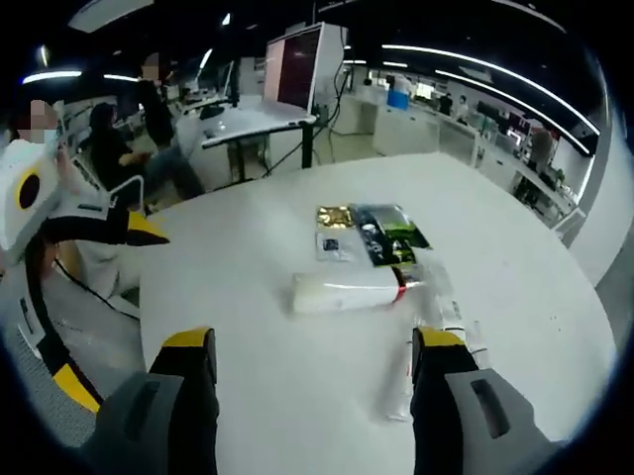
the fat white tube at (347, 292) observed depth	8 in.
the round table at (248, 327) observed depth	8 in.
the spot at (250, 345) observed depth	8 in.
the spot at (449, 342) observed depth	3 in.
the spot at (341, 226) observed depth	14 in.
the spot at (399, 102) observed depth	87 in.
